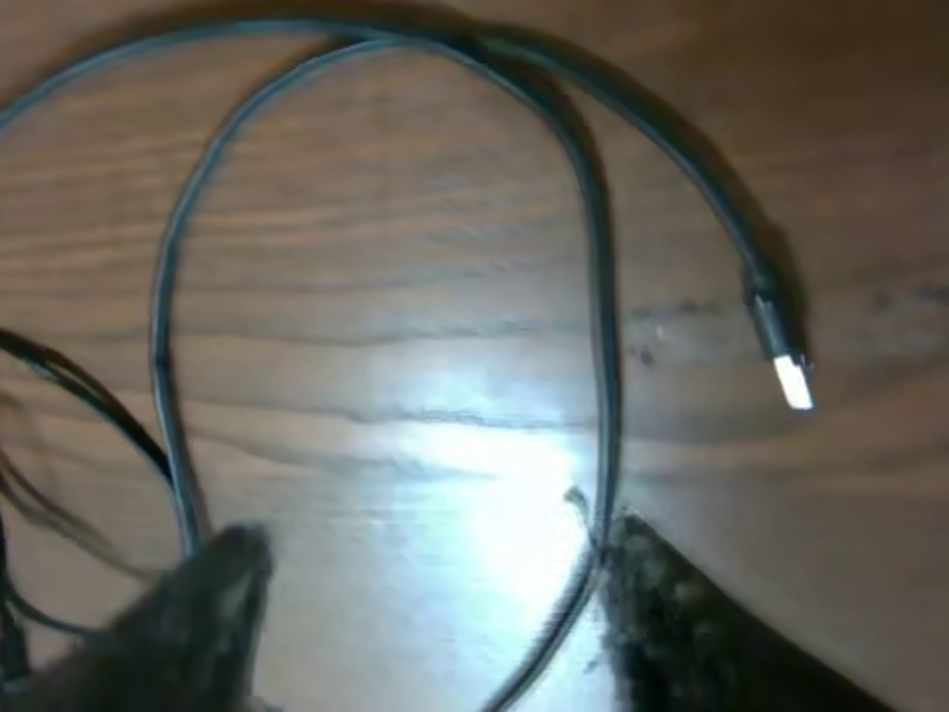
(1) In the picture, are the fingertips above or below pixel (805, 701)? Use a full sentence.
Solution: The fingertips appear above pixel (805, 701) in the picture.
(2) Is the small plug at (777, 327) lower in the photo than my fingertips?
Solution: No.
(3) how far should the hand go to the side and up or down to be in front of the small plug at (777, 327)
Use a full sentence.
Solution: Centering the claw on the small plug at (777, 327) means moving it 0.084m to the right and 0.015m up.
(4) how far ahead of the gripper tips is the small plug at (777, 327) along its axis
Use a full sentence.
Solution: Looking down the gripper's axis, the fingertips are behind the small plug at (777, 327) by 0.067m.
